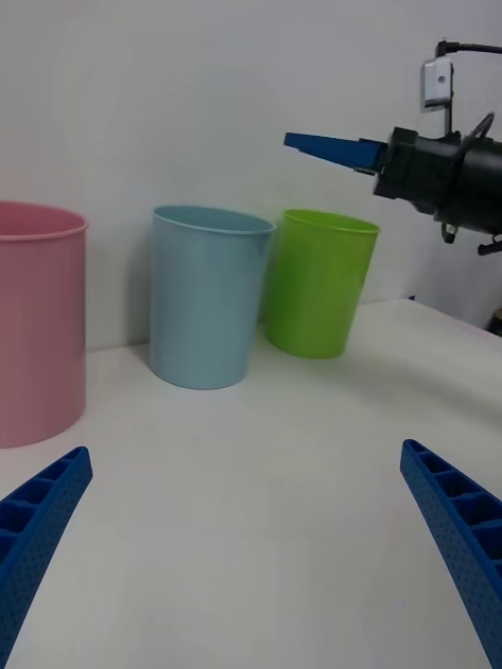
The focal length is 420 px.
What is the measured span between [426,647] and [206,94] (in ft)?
1.98

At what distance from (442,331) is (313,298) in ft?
1.23

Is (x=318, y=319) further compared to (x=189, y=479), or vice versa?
(x=318, y=319)

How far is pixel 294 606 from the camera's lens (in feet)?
0.98

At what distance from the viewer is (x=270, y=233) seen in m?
0.47

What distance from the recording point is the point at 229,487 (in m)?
0.39

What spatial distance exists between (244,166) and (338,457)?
0.42 meters

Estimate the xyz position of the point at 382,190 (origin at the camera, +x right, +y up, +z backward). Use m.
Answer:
(0.112, 0.123, -0.355)

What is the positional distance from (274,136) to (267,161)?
1.41 inches

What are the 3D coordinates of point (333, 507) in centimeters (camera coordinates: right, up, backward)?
(7.7, -16.2, -38.7)

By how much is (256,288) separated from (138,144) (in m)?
0.23

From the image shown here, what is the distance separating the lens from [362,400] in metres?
0.56

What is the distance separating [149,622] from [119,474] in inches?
5.43

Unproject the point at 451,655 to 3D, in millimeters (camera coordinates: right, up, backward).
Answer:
(142, -227, -290)

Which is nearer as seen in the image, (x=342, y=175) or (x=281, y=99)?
(x=281, y=99)

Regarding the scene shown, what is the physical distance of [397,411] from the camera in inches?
21.72

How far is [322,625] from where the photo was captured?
29.2cm

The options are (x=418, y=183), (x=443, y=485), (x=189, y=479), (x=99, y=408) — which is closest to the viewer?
(x=443, y=485)

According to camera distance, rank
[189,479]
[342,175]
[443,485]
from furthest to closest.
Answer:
1. [342,175]
2. [189,479]
3. [443,485]

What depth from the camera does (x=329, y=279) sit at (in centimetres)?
60.3

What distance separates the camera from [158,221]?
0.45m

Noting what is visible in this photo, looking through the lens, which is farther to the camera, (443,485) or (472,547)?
(443,485)

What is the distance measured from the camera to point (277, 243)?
0.67 meters
